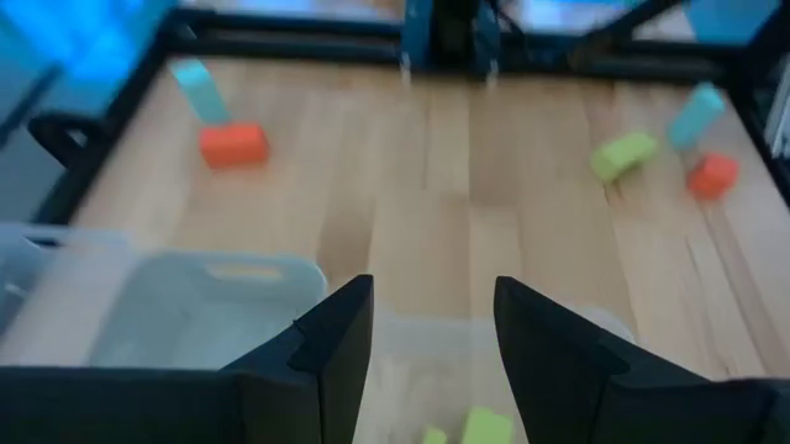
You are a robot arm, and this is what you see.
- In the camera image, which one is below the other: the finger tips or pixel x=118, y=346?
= Pixel x=118, y=346
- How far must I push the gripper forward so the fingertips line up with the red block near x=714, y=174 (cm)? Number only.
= 29.2
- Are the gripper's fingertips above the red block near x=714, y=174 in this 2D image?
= No
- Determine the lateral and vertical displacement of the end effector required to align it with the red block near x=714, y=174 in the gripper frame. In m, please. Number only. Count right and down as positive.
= [0.303, 0.031]
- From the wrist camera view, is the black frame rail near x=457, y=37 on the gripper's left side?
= No
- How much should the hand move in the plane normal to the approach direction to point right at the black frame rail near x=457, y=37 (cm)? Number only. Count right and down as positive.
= [5.7, -10.4]
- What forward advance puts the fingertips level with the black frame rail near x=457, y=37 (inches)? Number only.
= 16.6
